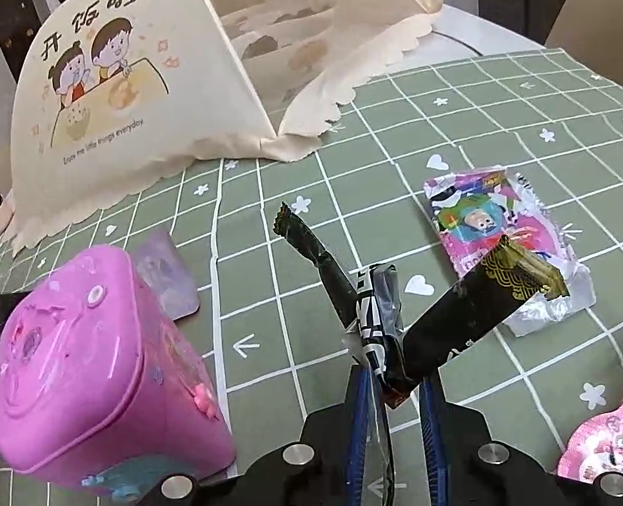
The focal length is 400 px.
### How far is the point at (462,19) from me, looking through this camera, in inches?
Approximately 21.2 inches

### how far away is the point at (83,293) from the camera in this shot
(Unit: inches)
Approximately 5.0 inches

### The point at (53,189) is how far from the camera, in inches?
Approximately 15.1 inches

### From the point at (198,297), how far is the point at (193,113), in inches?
Approximately 7.2 inches

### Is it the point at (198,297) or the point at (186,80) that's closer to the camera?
The point at (198,297)

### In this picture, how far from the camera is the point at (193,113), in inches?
Approximately 13.3 inches

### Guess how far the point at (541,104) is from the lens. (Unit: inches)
Approximately 12.1 inches

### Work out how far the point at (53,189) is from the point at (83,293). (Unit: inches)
Approximately 13.6 inches

